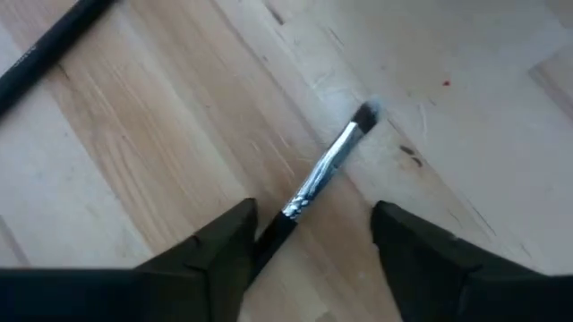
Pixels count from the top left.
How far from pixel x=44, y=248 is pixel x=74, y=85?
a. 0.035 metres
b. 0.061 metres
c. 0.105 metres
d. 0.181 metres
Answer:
b.
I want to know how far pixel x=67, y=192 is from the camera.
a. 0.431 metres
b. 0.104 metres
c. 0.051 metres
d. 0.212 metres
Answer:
b.
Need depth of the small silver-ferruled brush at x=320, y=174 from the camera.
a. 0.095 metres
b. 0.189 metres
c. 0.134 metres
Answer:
a.
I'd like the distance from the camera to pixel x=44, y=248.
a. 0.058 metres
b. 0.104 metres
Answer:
b.
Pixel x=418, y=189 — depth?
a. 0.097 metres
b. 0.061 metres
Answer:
a.
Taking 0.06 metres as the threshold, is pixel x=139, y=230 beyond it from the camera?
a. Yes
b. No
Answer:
a.
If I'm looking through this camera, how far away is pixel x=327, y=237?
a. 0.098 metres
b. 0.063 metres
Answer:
a.
